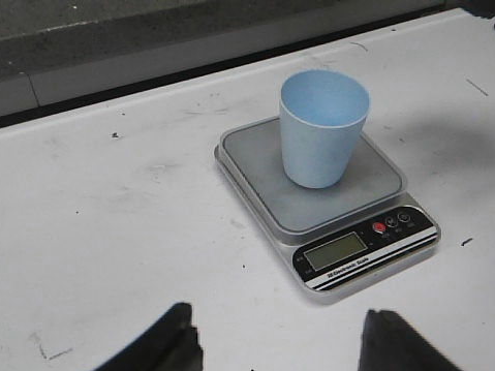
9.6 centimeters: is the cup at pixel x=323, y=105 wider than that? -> No
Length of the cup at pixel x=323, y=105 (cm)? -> 10.0 centimeters
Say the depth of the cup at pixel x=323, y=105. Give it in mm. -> 453 millimeters
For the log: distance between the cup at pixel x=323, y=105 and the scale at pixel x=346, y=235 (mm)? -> 117 millimeters
